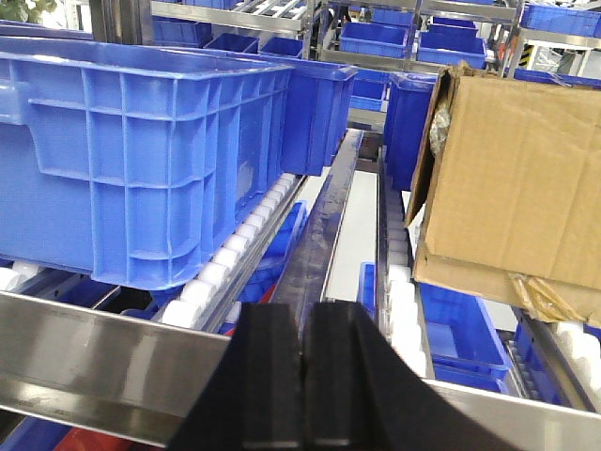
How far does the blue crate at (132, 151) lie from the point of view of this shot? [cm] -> Maybe 33.3 cm.
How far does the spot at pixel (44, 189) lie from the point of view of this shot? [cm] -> Maybe 35.8 cm.
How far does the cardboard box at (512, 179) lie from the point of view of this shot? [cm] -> Maybe 40.2 cm.
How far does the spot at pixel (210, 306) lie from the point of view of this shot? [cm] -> Maybe 39.6 cm.
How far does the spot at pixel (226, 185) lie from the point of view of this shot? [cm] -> Maybe 46.9 cm.
